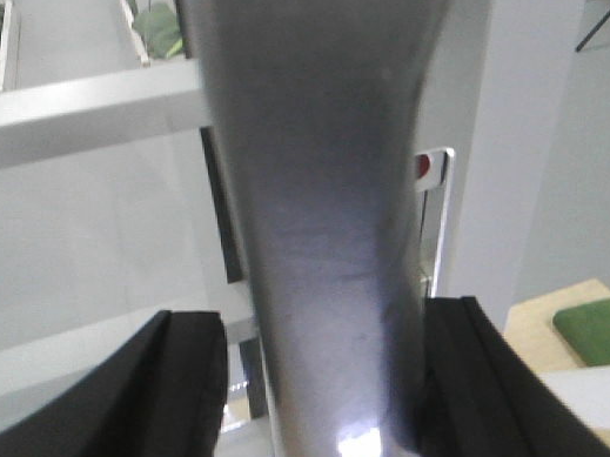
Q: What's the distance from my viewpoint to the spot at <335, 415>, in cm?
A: About 10.1 cm from the camera.
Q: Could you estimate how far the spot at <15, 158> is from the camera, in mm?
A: Somewhere near 175 mm.
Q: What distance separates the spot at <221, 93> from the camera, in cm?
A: I'd estimate 6.8 cm.
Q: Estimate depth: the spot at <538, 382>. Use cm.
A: It's about 9.2 cm away.
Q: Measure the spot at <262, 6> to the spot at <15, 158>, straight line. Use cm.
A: They're about 14.1 cm apart.
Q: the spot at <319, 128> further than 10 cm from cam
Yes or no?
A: no
